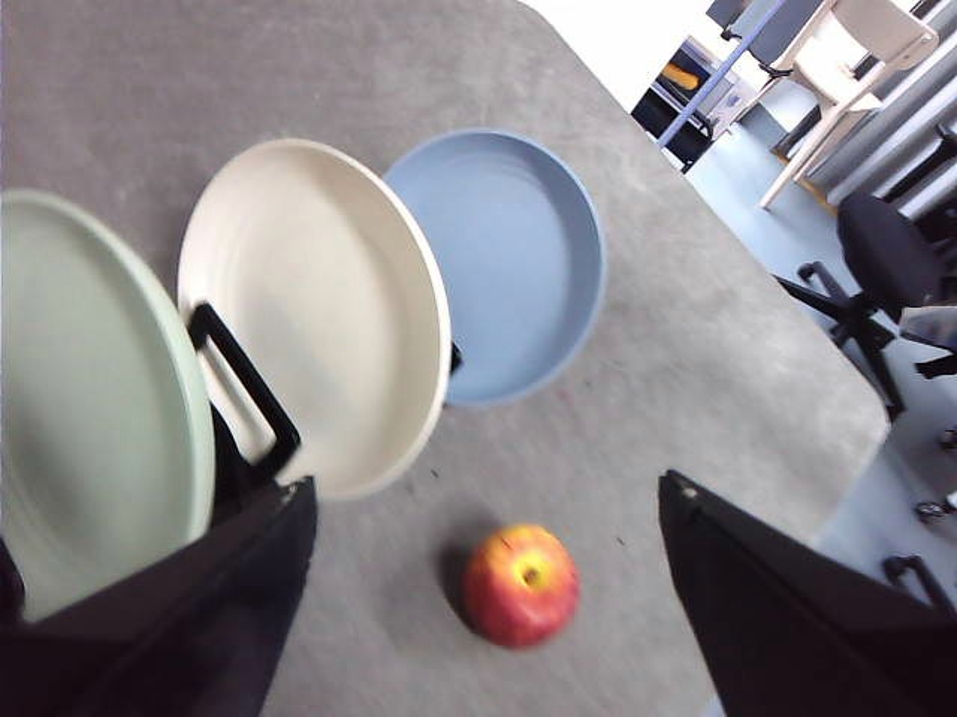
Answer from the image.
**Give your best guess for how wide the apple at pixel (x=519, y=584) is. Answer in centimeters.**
Roughly 7.6 centimeters.

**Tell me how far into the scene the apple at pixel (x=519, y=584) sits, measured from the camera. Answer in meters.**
Somewhere near 0.421 meters.

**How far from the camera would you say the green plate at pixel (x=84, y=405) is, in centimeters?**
That's 33.0 centimeters.

